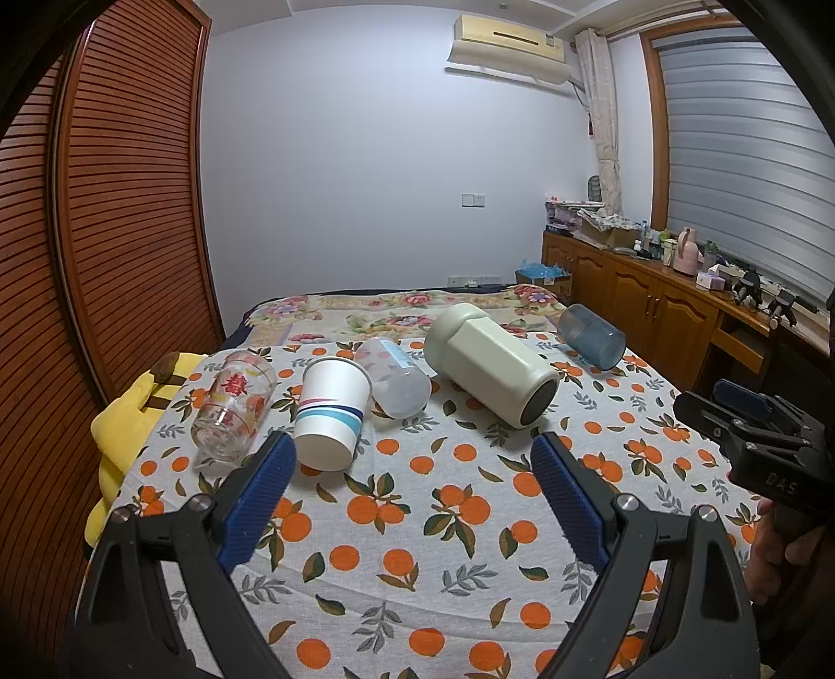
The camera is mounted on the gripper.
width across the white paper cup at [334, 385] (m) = 0.054
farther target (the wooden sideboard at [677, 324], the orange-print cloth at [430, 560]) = wooden sideboard
